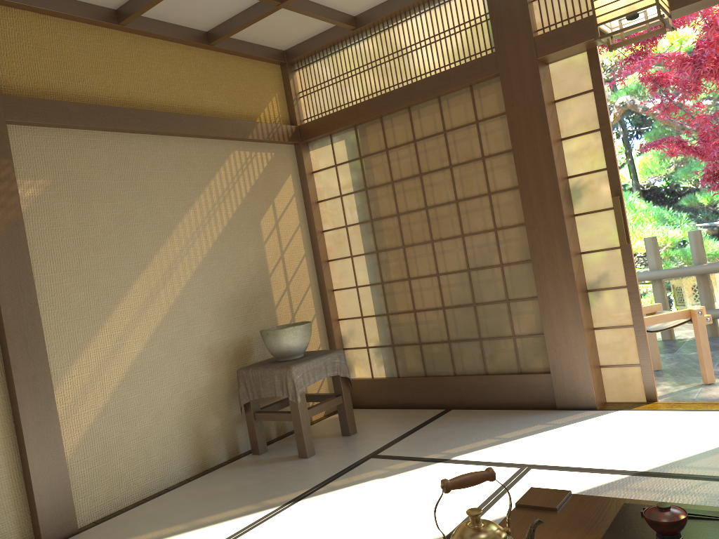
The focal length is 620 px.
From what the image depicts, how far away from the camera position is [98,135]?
149 inches

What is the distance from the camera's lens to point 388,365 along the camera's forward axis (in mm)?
4952

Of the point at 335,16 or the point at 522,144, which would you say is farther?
the point at 335,16

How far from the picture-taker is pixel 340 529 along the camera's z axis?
9.05 feet

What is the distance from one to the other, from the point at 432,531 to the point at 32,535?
6.89 feet

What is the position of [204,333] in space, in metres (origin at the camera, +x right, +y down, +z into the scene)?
(-1.05, 0.43, 4.21)

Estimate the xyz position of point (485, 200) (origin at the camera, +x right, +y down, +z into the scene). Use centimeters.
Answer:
(87, -48, 430)

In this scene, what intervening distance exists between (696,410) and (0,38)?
14.4 feet

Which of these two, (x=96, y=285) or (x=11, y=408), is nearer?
(x=11, y=408)

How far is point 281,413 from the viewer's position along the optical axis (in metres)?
4.02

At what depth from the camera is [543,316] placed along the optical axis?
4044 millimetres

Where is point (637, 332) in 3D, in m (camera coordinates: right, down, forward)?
(1.73, 0.39, 3.89)

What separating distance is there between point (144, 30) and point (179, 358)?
2.15 meters

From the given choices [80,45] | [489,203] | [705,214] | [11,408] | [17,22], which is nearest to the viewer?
[11,408]

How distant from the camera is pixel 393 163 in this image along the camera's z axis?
186 inches

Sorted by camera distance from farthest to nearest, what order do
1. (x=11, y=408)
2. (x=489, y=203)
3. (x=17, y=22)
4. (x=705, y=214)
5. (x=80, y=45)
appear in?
(x=705, y=214), (x=489, y=203), (x=80, y=45), (x=17, y=22), (x=11, y=408)

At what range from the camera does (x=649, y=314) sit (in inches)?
197

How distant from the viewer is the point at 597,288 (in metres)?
4.02

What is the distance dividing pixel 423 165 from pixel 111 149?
6.97ft

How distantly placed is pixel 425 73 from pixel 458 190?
880 millimetres

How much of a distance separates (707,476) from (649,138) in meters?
7.62

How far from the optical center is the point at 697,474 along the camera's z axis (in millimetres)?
2686
